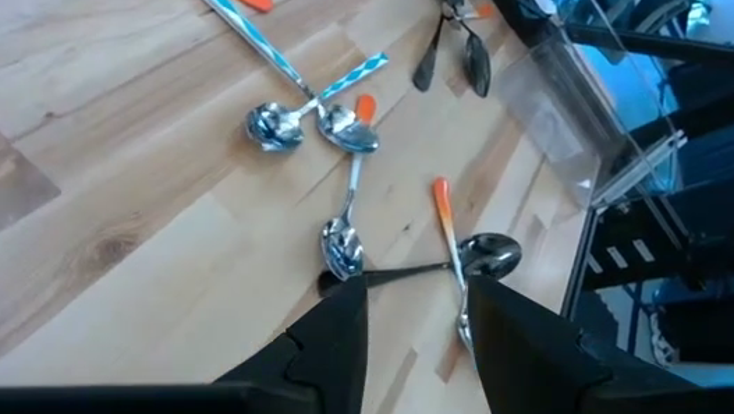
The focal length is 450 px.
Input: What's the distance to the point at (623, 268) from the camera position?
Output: 72.7cm.
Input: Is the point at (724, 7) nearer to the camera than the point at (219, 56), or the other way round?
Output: The point at (219, 56), I think.
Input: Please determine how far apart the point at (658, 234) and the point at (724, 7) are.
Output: Roughly 411.5cm.
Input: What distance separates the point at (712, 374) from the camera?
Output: It's 227.5cm away.
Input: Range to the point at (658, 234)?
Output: Close to 67.0cm.
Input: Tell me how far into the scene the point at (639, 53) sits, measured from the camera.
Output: The camera is 55.8cm from the point at (639, 53).
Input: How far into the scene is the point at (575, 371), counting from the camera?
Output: Estimated at 6.1cm.
